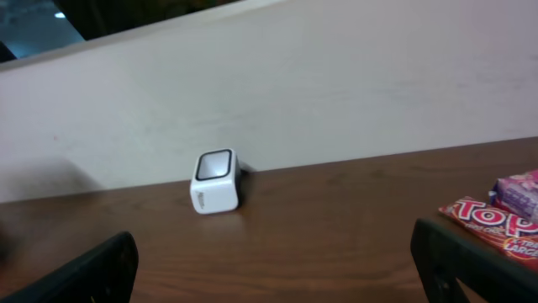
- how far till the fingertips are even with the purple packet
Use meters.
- Ignoring sideways offset, the purple packet is ahead of the fingertips along the gripper's pointing direction by 0.212 metres.
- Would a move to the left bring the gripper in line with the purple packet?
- nope
